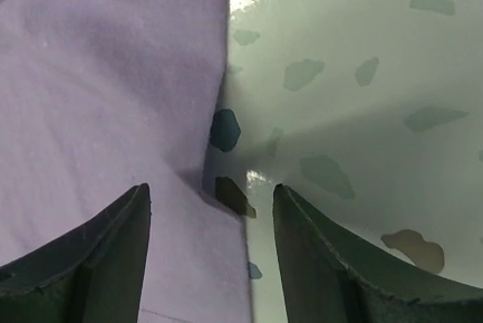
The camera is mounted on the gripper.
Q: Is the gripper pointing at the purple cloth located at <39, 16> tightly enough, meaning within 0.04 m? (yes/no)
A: no
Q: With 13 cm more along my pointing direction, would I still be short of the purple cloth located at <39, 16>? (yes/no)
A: no
